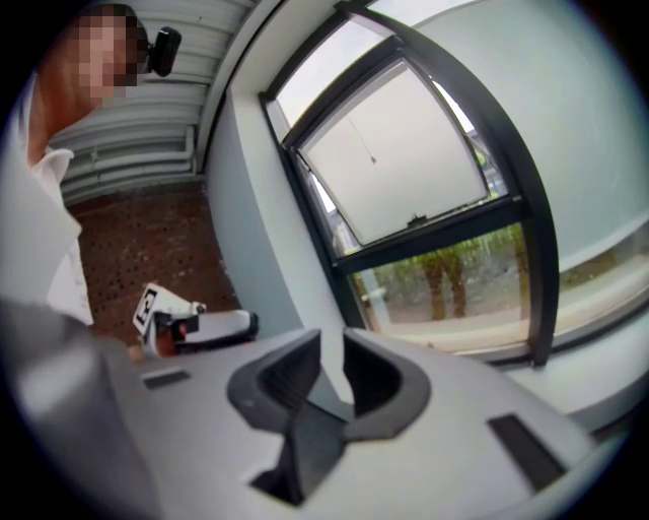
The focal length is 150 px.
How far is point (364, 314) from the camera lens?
927mm

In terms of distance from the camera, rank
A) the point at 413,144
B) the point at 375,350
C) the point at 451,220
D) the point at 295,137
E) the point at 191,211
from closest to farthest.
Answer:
the point at 375,350 < the point at 451,220 < the point at 413,144 < the point at 295,137 < the point at 191,211

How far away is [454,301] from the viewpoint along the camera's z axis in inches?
27.21

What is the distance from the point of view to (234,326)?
136 mm

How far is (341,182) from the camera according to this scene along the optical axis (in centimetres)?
90.6

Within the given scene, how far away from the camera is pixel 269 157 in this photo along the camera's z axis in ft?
2.605

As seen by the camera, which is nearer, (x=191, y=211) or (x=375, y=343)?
(x=375, y=343)

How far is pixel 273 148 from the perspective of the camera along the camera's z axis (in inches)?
33.05

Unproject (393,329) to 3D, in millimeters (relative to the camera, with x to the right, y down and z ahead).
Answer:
(486, 534, 993)

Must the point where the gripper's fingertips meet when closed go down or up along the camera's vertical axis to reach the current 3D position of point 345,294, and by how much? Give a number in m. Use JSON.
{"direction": "down", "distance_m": 0.167}

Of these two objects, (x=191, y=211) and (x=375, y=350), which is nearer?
(x=375, y=350)

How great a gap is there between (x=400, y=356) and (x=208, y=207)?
2172mm

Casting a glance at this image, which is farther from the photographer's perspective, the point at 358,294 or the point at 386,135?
the point at 358,294

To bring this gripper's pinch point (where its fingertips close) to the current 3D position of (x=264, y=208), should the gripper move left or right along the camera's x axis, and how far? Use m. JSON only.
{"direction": "left", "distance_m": 0.296}

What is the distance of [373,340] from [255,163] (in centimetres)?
93.8

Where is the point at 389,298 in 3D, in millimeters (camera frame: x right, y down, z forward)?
(415, 278, 945)

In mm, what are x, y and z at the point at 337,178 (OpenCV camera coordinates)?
(65, -491, 905)

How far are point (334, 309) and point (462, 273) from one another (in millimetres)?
723

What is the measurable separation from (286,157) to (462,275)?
1213mm

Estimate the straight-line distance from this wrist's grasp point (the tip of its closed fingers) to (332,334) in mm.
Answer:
752

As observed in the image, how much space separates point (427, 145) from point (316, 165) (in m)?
0.657

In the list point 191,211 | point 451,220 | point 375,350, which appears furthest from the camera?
point 191,211

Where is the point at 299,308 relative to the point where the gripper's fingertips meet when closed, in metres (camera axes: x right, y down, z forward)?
(-0.119, 0.189, 0.571)

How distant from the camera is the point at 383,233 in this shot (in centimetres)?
93.9

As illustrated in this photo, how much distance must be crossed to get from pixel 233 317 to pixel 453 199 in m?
0.959

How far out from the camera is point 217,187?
1.141m

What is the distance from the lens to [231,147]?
0.773 m
